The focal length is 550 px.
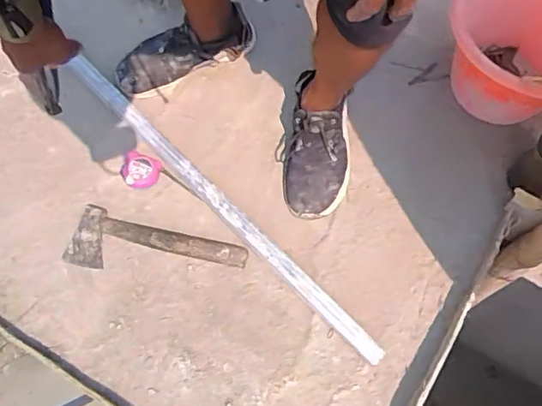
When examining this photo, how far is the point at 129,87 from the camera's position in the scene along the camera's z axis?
1083 millimetres

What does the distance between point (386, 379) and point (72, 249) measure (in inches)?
23.39

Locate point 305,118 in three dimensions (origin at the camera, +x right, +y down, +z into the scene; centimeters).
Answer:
(6.2, -15.0, 97.7)

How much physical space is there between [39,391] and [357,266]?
2.719 feet

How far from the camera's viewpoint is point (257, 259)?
989mm

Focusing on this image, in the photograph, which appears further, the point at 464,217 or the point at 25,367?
the point at 25,367

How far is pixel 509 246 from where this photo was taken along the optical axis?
3.297ft

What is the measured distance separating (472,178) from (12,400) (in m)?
1.057

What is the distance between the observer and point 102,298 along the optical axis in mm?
977

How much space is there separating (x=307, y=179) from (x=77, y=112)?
18.17 inches

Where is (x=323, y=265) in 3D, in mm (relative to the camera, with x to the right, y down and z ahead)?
(95, 114, 993)

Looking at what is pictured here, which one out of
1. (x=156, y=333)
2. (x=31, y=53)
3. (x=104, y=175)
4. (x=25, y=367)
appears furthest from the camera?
(x=25, y=367)

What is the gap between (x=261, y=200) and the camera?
1045 millimetres

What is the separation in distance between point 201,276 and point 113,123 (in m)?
0.362

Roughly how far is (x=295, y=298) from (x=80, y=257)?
392 millimetres

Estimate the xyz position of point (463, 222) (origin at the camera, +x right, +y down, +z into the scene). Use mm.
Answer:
(362, 36, 1032)

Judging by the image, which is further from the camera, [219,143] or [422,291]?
[219,143]

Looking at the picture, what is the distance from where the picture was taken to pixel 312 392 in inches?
35.74

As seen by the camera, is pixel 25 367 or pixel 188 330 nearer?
pixel 188 330

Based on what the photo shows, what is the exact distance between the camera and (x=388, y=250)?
1002 millimetres

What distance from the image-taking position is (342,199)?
3.389ft

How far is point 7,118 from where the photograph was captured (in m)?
1.098

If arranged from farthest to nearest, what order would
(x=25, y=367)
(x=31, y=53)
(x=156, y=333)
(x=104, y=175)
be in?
(x=25, y=367) → (x=104, y=175) → (x=156, y=333) → (x=31, y=53)
